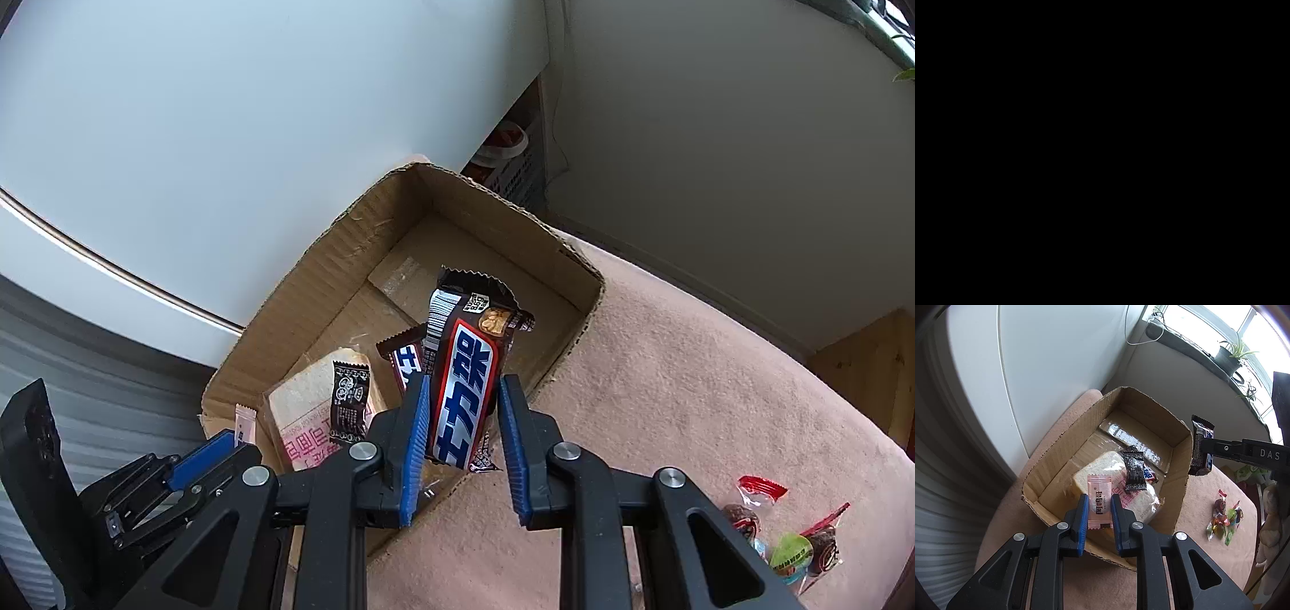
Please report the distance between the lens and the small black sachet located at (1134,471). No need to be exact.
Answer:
Close to 172 mm.
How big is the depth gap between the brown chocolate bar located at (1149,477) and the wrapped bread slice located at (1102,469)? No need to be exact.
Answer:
28 mm, approximately.
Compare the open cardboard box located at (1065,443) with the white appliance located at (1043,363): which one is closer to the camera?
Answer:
The white appliance is closer to the camera.
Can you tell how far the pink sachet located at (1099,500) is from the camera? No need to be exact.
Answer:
Depth: 118 mm.
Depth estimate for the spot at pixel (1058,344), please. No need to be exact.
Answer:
126 mm.
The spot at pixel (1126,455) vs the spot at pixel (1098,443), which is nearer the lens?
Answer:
The spot at pixel (1126,455) is in front.
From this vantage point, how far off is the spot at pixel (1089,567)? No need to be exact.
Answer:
Estimated at 156 mm.
